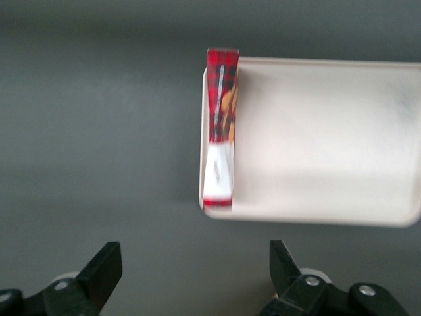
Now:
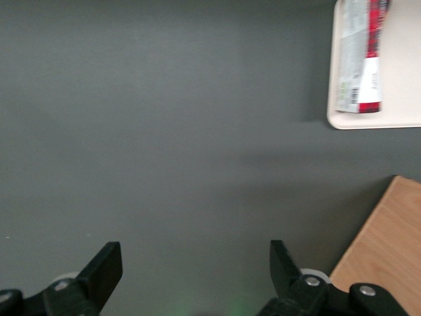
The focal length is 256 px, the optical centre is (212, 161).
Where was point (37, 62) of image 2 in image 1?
out of view
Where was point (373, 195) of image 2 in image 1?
[260, 297]
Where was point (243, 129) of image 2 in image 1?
[99, 205]
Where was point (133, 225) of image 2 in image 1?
out of view
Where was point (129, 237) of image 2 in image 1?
out of view
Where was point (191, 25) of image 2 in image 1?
[39, 81]
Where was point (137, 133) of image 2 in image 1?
out of view
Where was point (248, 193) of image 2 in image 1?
hidden
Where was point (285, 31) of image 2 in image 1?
[146, 96]
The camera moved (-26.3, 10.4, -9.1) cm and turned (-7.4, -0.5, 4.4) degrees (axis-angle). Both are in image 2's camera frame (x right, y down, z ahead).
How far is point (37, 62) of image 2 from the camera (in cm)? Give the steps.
In image 1: out of view, so can't triangulate
Depth by eye ≈ 53.6 cm
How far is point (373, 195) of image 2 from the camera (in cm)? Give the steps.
In image 1: (260, 297)
Lens distortion: small
Without the rotation = (260, 297) rotated by (7.4, 0.5, -4.4) degrees = (268, 254)
Disparity in x = 268 − 373 = -105 px
Pixels from centre = 268 − 212 = 56 px
Depth = (focal length × move right − pixels from centre × move ahead) / disparity = (256 × (-26.3) − 56 × (-9.1)) / (-105) = (-6732.8 − (-509.6)) / (-105) = -6223.2 / (-105) = 59.3 cm
